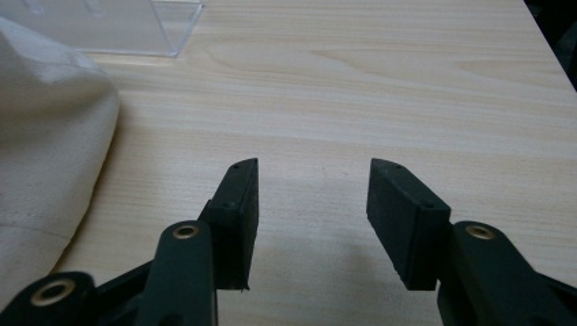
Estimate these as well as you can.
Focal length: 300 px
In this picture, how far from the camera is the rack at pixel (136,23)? about 19.0 centimetres
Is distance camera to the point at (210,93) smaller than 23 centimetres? yes
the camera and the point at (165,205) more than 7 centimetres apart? yes
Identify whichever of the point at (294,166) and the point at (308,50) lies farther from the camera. the point at (308,50)
